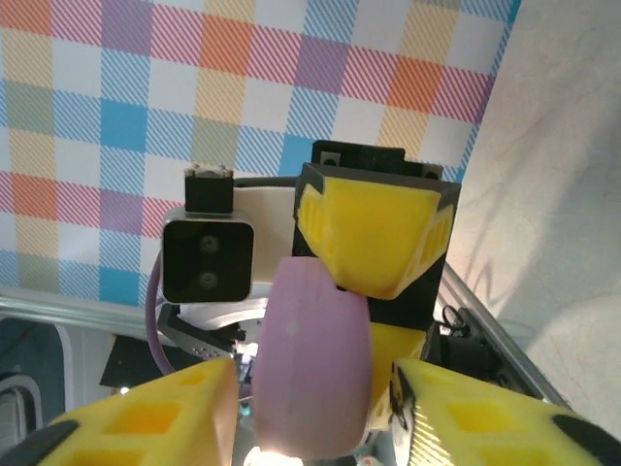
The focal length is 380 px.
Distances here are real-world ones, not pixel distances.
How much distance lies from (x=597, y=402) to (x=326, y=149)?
367 mm

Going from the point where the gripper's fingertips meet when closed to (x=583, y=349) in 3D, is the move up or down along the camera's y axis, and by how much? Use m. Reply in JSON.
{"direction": "down", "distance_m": 0.079}

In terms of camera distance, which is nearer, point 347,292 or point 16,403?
point 347,292

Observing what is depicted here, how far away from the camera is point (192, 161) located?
74.3 cm

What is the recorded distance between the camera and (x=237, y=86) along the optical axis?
698 mm

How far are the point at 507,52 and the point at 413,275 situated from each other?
67.0cm

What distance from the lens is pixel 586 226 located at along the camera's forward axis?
39.5 centimetres

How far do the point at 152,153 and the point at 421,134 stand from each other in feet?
1.706

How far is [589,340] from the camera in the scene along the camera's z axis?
1.204 ft

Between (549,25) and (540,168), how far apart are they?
207 mm

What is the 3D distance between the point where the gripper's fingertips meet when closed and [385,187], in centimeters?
5.2

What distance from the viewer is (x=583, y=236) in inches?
15.59

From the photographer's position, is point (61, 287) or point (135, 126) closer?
point (135, 126)

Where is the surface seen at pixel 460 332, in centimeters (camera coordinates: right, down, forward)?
(23.6, 15.0, 58.1)

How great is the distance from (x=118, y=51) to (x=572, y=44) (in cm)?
70.4

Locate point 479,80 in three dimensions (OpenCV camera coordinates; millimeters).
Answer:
(320, -283, 696)

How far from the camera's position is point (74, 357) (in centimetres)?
318.5

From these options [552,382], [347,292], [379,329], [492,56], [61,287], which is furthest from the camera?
[61,287]

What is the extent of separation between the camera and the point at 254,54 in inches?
26.78

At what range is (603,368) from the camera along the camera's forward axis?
347mm

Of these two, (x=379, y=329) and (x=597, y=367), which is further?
(x=597, y=367)

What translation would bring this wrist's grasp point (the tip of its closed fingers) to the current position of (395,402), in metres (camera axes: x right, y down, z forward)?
(0.021, 0.008, 0.004)

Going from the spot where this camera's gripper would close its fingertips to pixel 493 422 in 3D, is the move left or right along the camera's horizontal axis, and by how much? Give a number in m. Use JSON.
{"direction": "right", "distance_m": 0.033}

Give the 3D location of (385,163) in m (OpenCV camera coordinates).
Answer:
(0.036, -0.032, 0.171)

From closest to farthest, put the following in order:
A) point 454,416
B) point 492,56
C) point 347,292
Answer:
point 454,416, point 347,292, point 492,56

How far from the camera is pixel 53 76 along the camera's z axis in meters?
0.692
